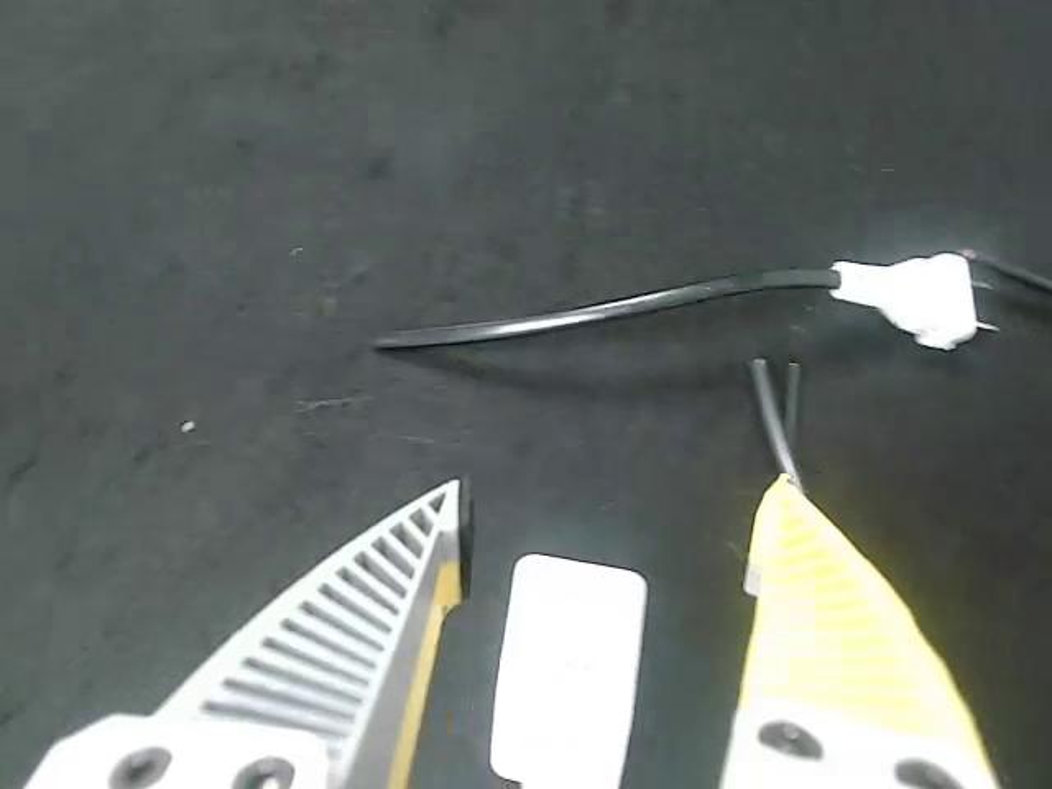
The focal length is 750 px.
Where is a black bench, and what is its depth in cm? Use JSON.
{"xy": [249, 198], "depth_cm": 21.7}
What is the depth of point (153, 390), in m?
0.20
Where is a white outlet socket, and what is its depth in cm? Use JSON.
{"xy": [566, 666], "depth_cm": 16.5}
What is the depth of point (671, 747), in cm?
18.0
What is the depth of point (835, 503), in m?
0.19
